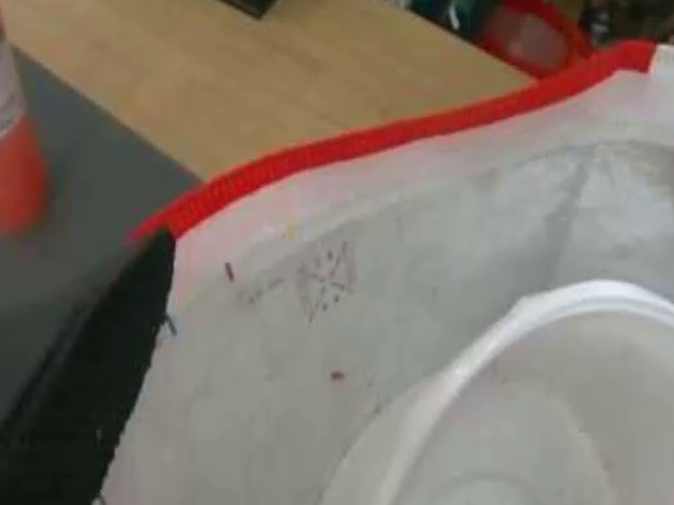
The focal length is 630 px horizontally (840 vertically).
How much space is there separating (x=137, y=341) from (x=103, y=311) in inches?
0.43

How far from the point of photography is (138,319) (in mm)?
108

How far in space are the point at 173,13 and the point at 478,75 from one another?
313mm

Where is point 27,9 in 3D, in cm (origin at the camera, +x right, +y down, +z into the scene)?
(-30.5, -18.1, 64.5)

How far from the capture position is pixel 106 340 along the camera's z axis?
9.9cm

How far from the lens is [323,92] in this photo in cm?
60.5

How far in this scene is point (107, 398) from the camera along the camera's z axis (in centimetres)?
9.8

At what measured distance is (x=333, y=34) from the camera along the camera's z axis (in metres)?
0.651

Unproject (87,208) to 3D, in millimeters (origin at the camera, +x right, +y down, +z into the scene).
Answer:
(-200, -27, 522)

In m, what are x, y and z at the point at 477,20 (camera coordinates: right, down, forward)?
(0.226, -0.280, 0.993)

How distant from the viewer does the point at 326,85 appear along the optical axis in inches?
24.00

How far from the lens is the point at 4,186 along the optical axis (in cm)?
48.2

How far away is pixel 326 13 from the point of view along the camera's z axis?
66.6 centimetres

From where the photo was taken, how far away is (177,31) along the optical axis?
0.639m
